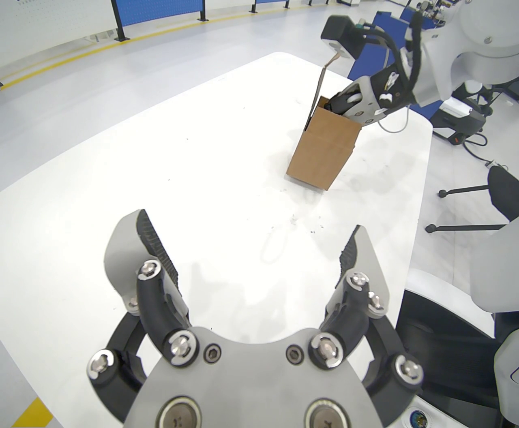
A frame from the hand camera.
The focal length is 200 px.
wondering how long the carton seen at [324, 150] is Measured end to end, the carton seen at [324, 150] is approximately 0.114 m.
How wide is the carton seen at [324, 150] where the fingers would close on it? The width of the carton seen at [324, 150] is 0.079 m.
